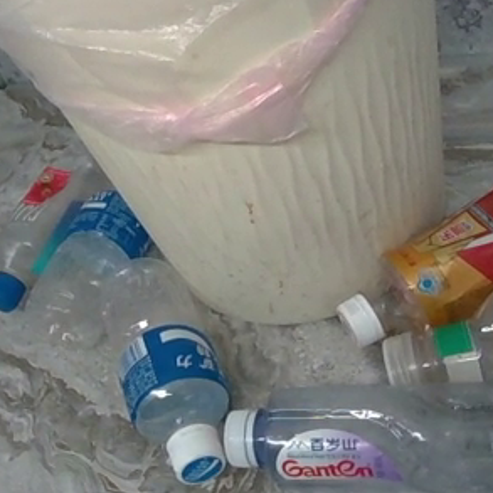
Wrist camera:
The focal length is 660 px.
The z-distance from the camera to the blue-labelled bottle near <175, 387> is 15.2 inches.
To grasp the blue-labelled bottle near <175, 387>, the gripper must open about 2.4 inches.
